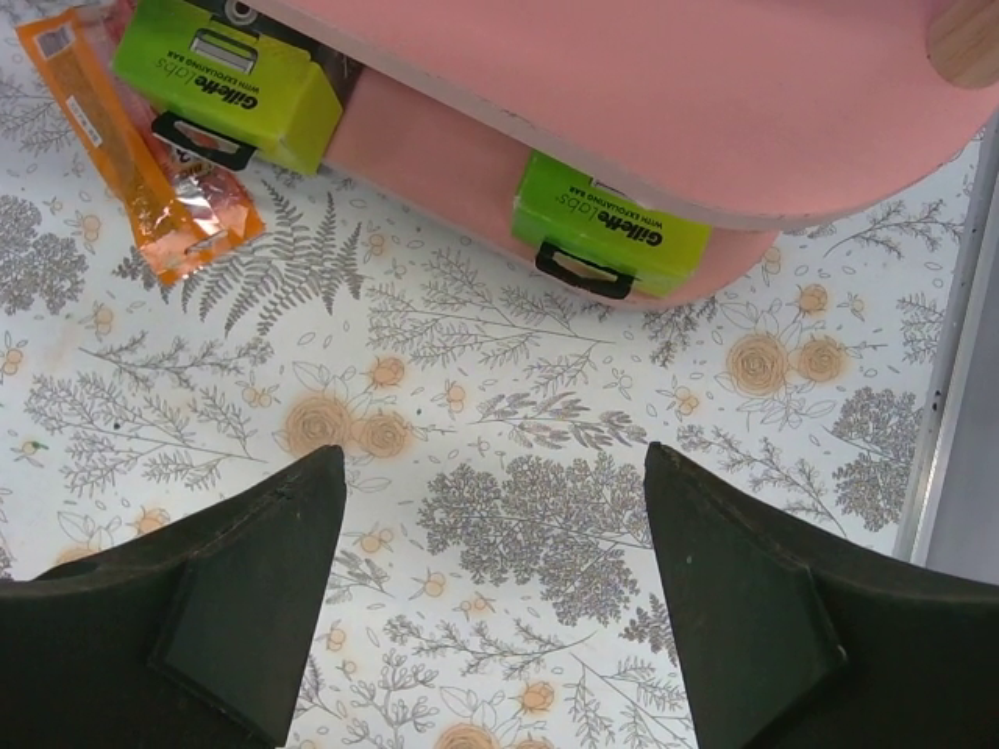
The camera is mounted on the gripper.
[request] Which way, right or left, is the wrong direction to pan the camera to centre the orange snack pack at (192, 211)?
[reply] right
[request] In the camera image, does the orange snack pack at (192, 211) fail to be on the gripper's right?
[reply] yes
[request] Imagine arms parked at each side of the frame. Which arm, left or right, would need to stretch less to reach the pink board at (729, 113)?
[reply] right
